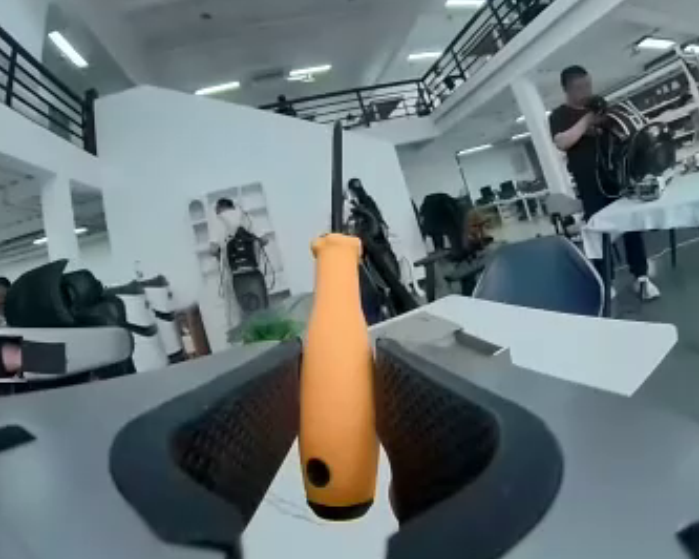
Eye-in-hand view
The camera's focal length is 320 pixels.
Length of the straight line joining the handle @ x=339, y=383 and the spot at pixel x=152, y=204?
=> It comes to 4.03 m.
Please give distance of the spot at pixel x=620, y=143 from the spot at pixel x=206, y=59.
=> Just about 7.34 m.
Find the distance between the handle @ x=339, y=383 and the camera.
=> That's 0.11 m.
Camera distance of the spot at pixel x=164, y=59?
=> The spot at pixel x=164, y=59 sits about 4.90 m away.
What's the depth of the spot at pixel x=206, y=59 in this frame?
=> It's about 5.34 m away.
Estimate how far from the lens the spot at pixel x=93, y=211 is.
=> I'd estimate 4.13 m.
Quick one: depth of the spot at pixel x=152, y=204?
=> It's roughly 3.30 m from the lens.
